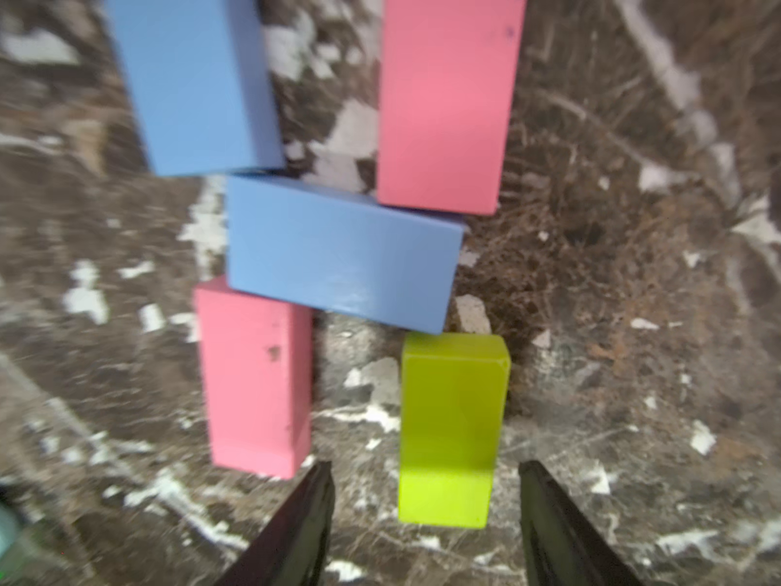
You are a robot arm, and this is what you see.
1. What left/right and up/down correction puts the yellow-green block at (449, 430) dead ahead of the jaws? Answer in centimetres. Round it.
I'd say 1 cm right and 1 cm up.
